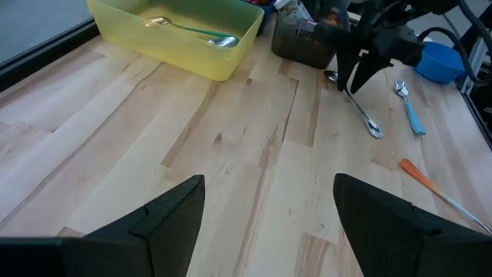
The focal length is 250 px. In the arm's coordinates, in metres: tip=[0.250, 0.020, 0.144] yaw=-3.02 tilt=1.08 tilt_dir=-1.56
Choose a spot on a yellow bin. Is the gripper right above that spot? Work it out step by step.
Yellow bin: pixel (180, 46)
Going straight down, the gripper lands at: (226, 274)
Offset right in the image ≈ -0.095 m
Offset up in the image ≈ 0.304 m
Image right, in the arm's axes = (cos(yaw), sin(yaw)) = (cos(-3.02), sin(-3.02)) = (-0.993, -0.121)
Image up, in the arm's axes = (-sin(yaw), cos(yaw)) = (0.121, -0.993)
Move = offset right × image right + offset up × image up = -0.095 × (-0.993, -0.121) + 0.304 × (0.121, -0.993) = (0.131, -0.290) m
Target = tip + move = (0.250, 0.020) + (0.131, -0.290) = (0.381, -0.270) m
Distance to move = √(0.131² + (-0.290)²) = 0.318 m
Lined up (within 0.02 m)? 0.318 ≥ 0.02, so no
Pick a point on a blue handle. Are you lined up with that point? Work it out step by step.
Blue handle: pixel (419, 130)
Going straight down, the gripper lands at: (226, 274)
Offset right in the image ≈ 0.313 m
Offset up in the image ≈ 0.230 m
Image right, in the arm's axes = (cos(yaw), sin(yaw)) = (cos(-3.02), sin(-3.02)) = (-0.993, -0.121)
Image up, in the arm's axes = (-sin(yaw), cos(yaw)) = (0.121, -0.993)
Move = offset right × image right + offset up × image up = 0.313 × (-0.993, -0.121) + 0.230 × (0.121, -0.993) = (-0.283, -0.266) m
Target = tip + move = (0.250, 0.020) + (-0.283, -0.266) = (-0.033, -0.246) m
Distance to move = √((-0.283)² + (-0.266)²) = 0.388 m
Lined up (within 0.02 m)? 0.388 ≥ 0.02, so no
